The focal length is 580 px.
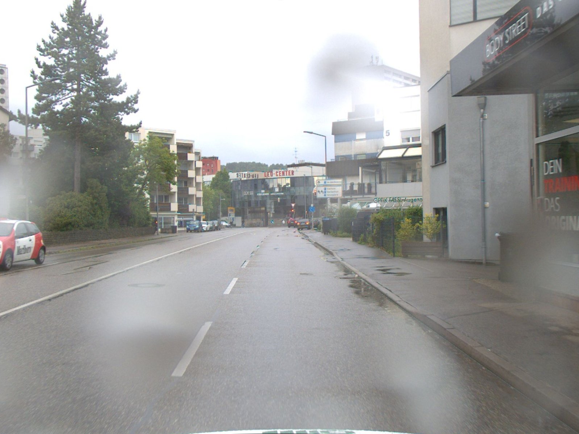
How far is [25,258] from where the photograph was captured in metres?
18.5

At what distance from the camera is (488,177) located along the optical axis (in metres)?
19.8

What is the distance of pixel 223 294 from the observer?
37.2ft

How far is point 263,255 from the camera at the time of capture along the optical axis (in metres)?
22.3

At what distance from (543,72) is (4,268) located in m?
16.0

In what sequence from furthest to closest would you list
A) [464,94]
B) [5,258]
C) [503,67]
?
1. [5,258]
2. [464,94]
3. [503,67]

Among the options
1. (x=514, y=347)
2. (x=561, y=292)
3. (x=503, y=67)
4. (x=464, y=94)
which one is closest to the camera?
(x=514, y=347)

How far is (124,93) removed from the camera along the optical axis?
1639 inches

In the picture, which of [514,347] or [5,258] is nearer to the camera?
[514,347]

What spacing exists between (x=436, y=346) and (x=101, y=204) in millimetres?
38484

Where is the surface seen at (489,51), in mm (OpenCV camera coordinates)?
(2670, -2100, 7842)

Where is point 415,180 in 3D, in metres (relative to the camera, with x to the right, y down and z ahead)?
(11.23, -3.14, 52.35)

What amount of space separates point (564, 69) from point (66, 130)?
38778mm

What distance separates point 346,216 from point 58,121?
72.4 feet

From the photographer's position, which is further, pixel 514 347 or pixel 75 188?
pixel 75 188

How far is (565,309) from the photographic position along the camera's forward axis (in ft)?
27.1

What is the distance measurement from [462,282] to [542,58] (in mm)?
5718

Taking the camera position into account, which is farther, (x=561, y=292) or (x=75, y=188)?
(x=75, y=188)

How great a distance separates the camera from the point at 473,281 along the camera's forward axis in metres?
12.7

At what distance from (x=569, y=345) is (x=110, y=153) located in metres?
39.9

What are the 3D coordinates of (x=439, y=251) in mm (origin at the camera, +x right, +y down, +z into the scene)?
(5317, 1169, 20780)

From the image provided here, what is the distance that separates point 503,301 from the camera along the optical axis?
30.9 feet

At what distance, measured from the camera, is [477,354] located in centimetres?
651
